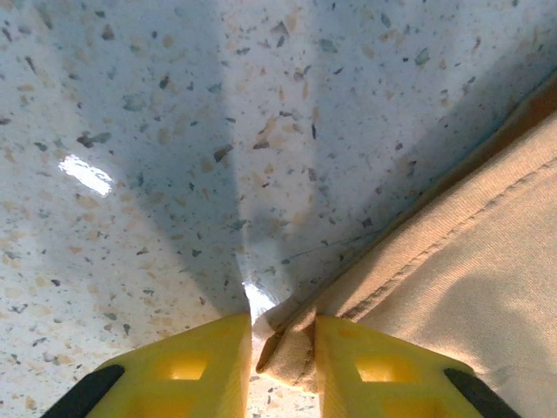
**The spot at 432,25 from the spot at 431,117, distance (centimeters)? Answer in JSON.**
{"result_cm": 1.9}

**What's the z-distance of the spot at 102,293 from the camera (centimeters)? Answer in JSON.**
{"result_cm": 8.2}

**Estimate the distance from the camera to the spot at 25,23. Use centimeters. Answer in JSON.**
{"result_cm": 6.0}

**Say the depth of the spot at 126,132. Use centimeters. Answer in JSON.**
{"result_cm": 6.9}

